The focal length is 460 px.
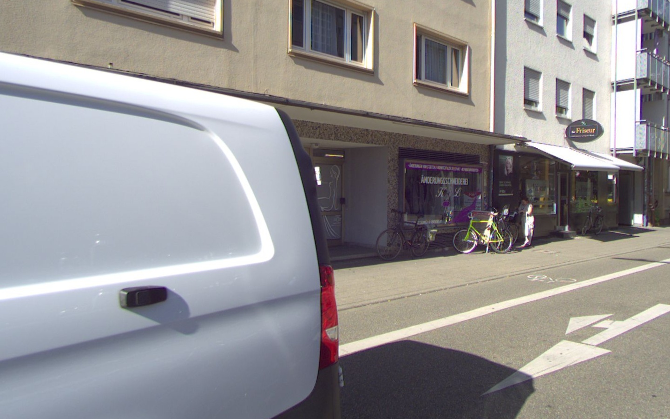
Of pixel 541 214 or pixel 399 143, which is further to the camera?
pixel 541 214

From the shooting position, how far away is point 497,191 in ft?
44.7

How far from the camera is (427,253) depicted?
11475mm

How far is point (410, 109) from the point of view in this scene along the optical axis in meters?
11.2

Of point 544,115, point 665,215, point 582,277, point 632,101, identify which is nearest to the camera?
point 582,277

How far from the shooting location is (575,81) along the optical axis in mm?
16877

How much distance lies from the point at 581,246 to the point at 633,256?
74.4 inches

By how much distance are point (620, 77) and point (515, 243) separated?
34.6ft

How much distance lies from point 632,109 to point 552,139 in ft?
18.9

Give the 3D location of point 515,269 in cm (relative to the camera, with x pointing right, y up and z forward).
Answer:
(385, -121, 968)

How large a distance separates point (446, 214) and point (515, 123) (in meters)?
3.96

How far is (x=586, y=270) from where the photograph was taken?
9.58 m

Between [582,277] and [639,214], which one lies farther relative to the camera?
[639,214]

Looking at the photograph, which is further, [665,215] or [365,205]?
[665,215]

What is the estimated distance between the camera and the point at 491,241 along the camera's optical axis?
12.2m

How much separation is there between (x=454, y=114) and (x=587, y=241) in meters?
6.68

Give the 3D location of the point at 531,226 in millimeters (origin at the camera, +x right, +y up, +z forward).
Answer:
(5859, -478, 13475)

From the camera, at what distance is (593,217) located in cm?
1718

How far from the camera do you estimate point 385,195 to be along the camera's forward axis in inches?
430

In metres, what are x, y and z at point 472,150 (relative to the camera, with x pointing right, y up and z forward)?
(3.99, 1.60, 12.96)

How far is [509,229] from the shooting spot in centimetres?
1224

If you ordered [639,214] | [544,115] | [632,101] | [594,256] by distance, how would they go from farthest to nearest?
[639,214]
[632,101]
[544,115]
[594,256]

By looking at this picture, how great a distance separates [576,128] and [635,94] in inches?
183
